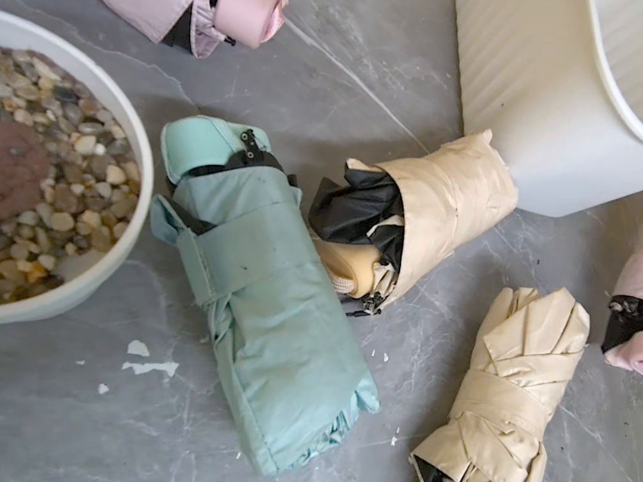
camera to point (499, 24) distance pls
325 millimetres
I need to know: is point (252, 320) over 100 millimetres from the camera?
yep
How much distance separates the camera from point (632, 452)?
343 millimetres
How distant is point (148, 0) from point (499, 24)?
239 millimetres
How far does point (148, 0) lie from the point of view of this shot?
243 millimetres
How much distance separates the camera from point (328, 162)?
302 millimetres
